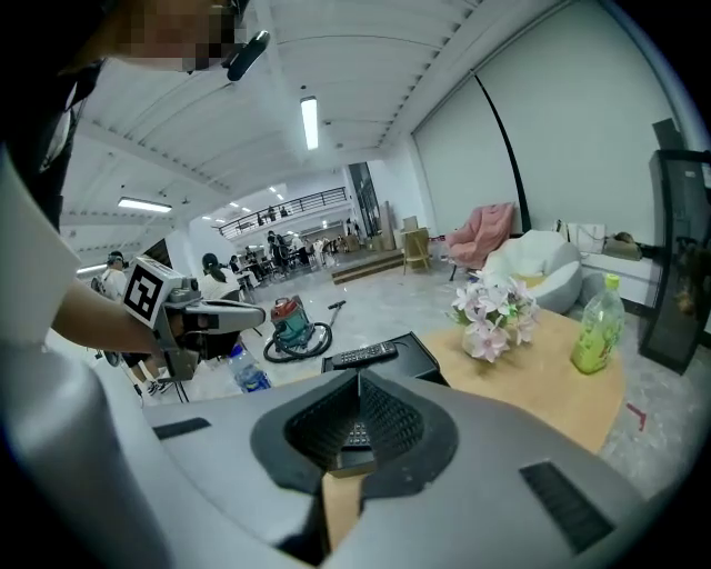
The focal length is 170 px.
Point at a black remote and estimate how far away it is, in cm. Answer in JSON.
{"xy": [357, 358], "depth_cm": 36.8}
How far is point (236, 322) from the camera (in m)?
0.17
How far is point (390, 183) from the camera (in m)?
3.65
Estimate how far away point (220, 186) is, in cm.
270.5
